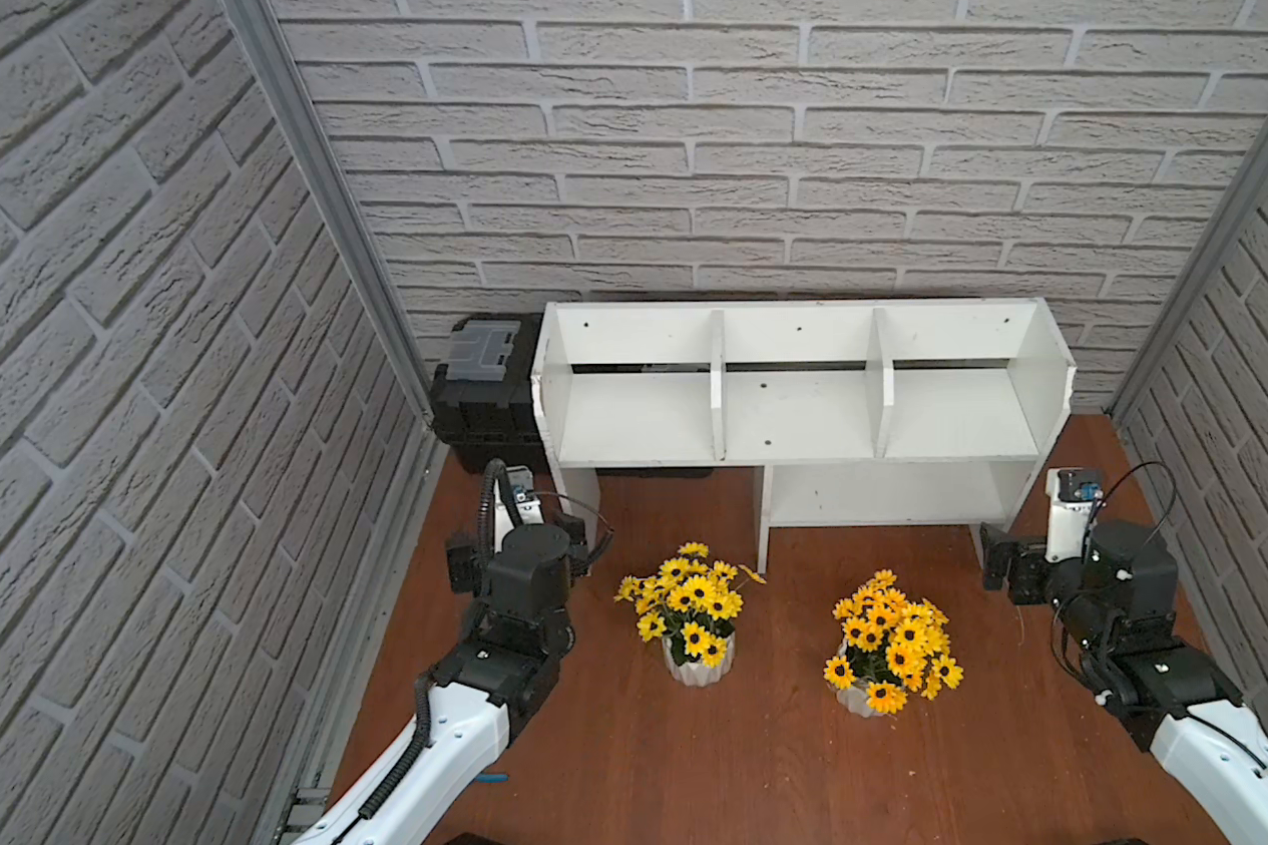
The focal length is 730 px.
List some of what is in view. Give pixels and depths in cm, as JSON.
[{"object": "white wooden shelf unit", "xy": [854, 409], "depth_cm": 89.4}, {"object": "black grey toolbox", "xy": [482, 399], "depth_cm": 102.6}]
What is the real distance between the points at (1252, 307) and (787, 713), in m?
0.81
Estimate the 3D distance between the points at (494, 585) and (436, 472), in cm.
62.5
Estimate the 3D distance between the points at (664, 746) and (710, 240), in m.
0.69
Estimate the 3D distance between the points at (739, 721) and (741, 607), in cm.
15.9
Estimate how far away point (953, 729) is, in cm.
89.6
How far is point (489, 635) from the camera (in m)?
0.63
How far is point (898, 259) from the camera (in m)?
1.06
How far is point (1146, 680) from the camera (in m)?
0.56
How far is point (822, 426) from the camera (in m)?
0.91
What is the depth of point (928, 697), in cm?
80.2
